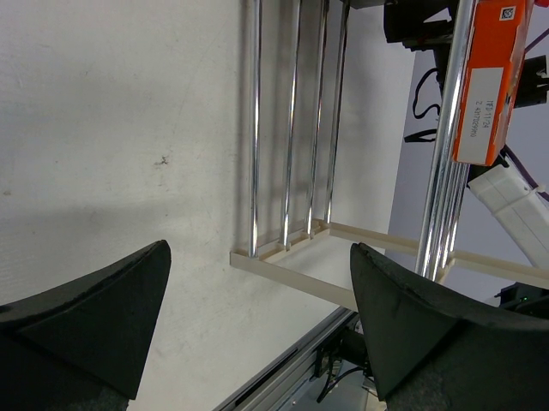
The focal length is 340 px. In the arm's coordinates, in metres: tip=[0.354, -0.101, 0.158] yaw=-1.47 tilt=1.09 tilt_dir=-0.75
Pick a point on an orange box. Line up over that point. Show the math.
Orange box: at (502, 20)
Spot straight below the gripper: (93, 202)
Error right in the image ~ 0.154 m
Error up in the image ~ 0.115 m
Image right, in the arm's axes = (cos(yaw), sin(yaw)) = (cos(-1.47), sin(-1.47)) = (0.101, -0.995)
Image up, in the arm's axes = (-sin(yaw), cos(yaw)) = (0.995, 0.101)
Move = error right * image right + error up * image up = 0.154 * (0.101, -0.995) + 0.115 * (0.995, 0.101) = (0.130, -0.142) m
Target = tip + move = (0.354, -0.101) + (0.130, -0.142) = (0.484, -0.243) m
Length of the move = sqrt(0.130**2 + (-0.142)**2) = 0.193 m
Lined up to begin with (within 0.02 m)? 0.193 >= 0.02, so no
